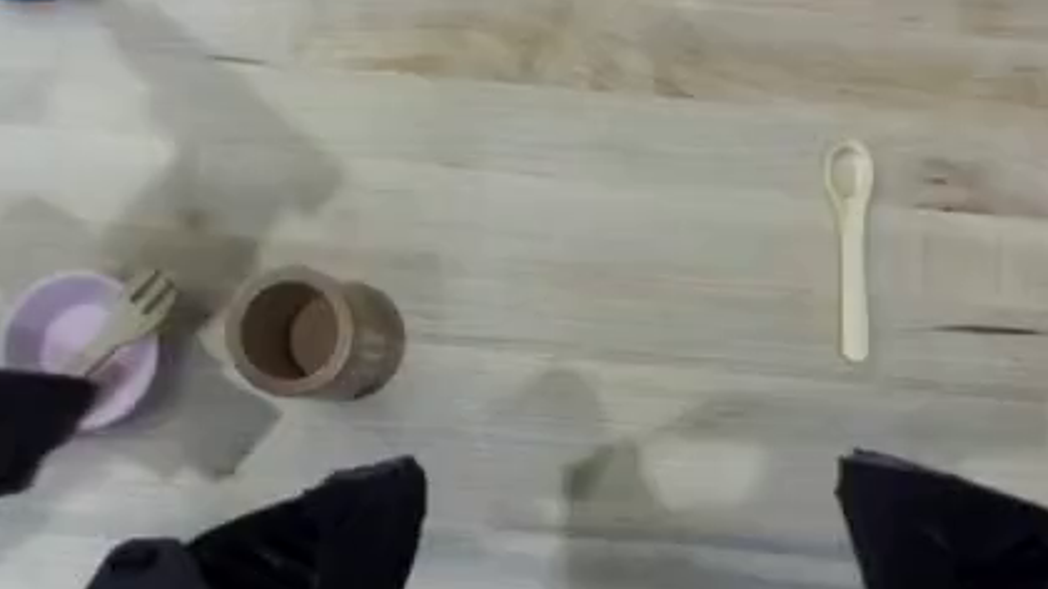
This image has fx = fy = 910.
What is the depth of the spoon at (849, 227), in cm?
46.5
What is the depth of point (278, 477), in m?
0.460
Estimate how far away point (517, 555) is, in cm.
45.9
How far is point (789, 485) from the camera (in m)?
0.459
